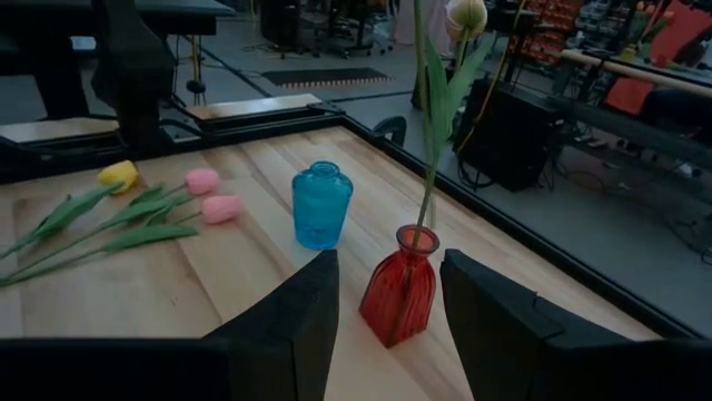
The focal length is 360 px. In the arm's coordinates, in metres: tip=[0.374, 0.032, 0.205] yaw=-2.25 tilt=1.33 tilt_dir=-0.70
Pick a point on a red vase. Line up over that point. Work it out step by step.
Red vase: pixel (402, 295)
Where the gripper would land: below the picture
Gap right in the picture ≈ 0.042 m
Gap up in the picture ≈ 0.131 m
Picture right, in the arm's axes = (cos(yaw), sin(yaw)) = (cos(-2.25), sin(-2.25)) = (-0.628, -0.778)
Picture up, in the arm's axes = (-sin(yaw), cos(yaw)) = (0.778, -0.628)
Move = gap right * picture right + gap up * picture up = 0.042 * (-0.628, -0.778) + 0.131 * (0.778, -0.628) = (0.076, -0.115) m
Target = tip + move = (0.374, 0.032) + (0.076, -0.115) = (0.450, -0.083) m
Length of the move = sqrt(0.076^2 + (-0.115)^2) = 0.138 m
Lined up already (within 0.02 m)? 0.138 >= 0.02, so no
